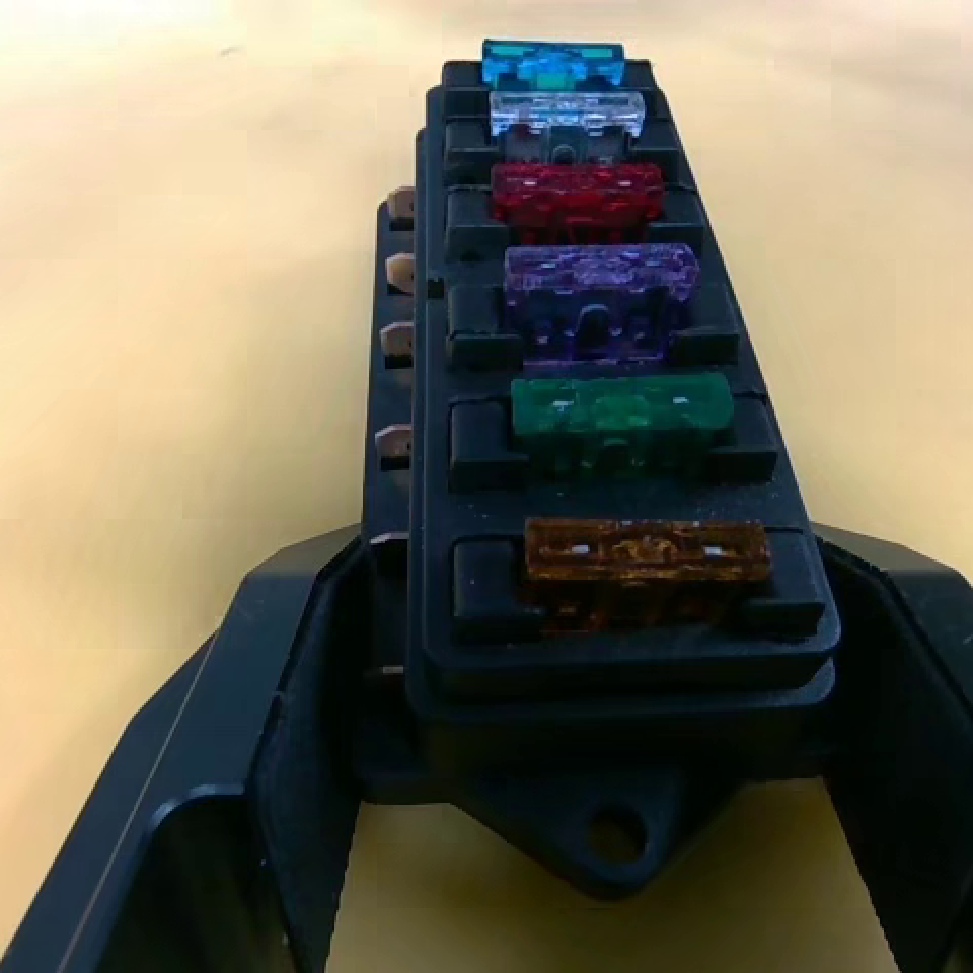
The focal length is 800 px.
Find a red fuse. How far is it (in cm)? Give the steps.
Location: (554, 203)
Edge pixels: (493, 203), (659, 205)
Apparent span = sqrt((659 - 493)^2 + (205 - 203)^2) = 166 px
True span: about 2.2 cm
Depth = focal length * true span / apparent span = 800 * 2.2 / 166 = 10.6 cm
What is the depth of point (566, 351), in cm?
9.3
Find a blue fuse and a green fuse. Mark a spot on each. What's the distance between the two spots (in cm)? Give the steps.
Blue fuse: pixel (536, 65), depth: about 12.4 cm
Green fuse: pixel (580, 426), depth: about 7.6 cm
Difference across the image: about 6.0 cm
Depth difference = 12.4 - 7.6 = 4.8 cm
Total distance = sqrt(difference across the image^2 + depth difference^2) = sqrt(6.0^2 + 4.8^2) = 7.7 cm
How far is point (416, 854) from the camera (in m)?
0.08
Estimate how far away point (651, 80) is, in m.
0.13
